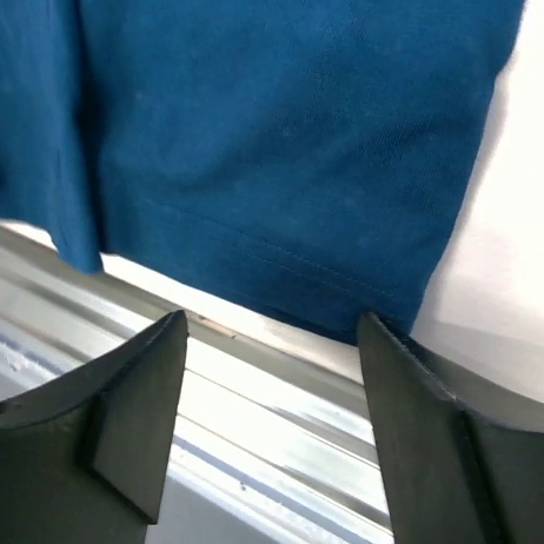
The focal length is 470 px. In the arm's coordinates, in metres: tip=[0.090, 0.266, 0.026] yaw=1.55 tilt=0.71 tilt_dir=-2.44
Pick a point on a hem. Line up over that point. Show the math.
Hem: pixel (278, 273)
Where the gripper would land: (297, 304)
Error right in the picture ≈ -0.007 m
Error up in the picture ≈ 0.011 m
Picture right, in the arm's axes = (cos(yaw), sin(yaw)) = (cos(1.55), sin(1.55)) = (0.021, 1.000)
Picture up, in the arm's axes = (-sin(yaw), cos(yaw)) = (-1.000, 0.021)
Move = error right × picture right + error up × picture up = -0.007 × (0.021, 1.000) + 0.011 × (-1.000, 0.021) = (-0.011, -0.007) m
Target = tip + move = (0.090, 0.266) + (-0.011, -0.007) = (0.079, 0.259) m
Length of the move = √((-0.011)² + (-0.007)²) = 0.013 m
Already lined up (within 0.02 m)? 0.013 < 0.02, so yes
